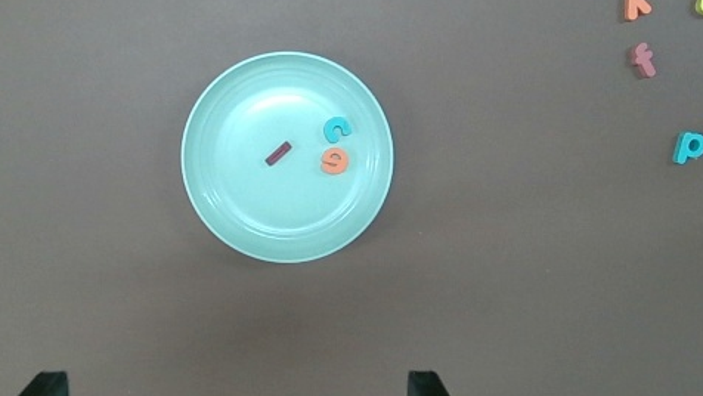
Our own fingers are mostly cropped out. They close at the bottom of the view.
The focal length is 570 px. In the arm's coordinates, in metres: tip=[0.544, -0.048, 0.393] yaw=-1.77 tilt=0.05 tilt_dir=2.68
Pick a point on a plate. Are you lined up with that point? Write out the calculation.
Plate: pixel (266, 197)
Spot straight below the gripper: (270, 178)
Offset right in the picture ≈ -0.004 m
Offset up in the picture ≈ -0.018 m
Picture right, in the arm's axes = (cos(yaw), sin(yaw)) = (cos(-1.77), sin(-1.77)) = (-0.198, -0.980)
Picture up, in the arm's axes = (-sin(yaw), cos(yaw)) = (0.980, -0.198)
Move = offset right × picture right + offset up × picture up = -0.004 × (-0.198, -0.980) + (-0.018) × (0.980, -0.198) = (-0.017, 0.007) m
Goal = tip + move = (0.544, -0.048) + (-0.017, 0.007) = (0.527, -0.041) m
Distance to move = √((-0.017)² + 0.007²) = 0.018 m
Lined up (within 0.02 m)? 0.018 < 0.02, so yes
